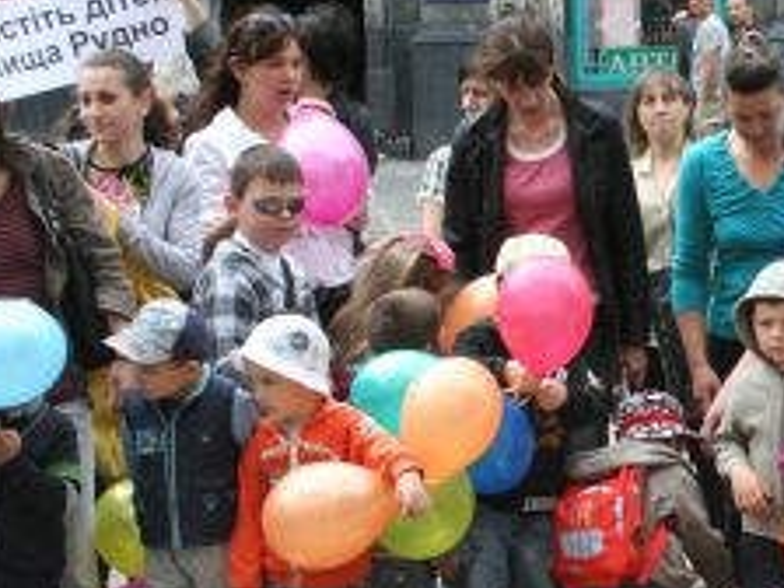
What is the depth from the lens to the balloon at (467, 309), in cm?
642.2
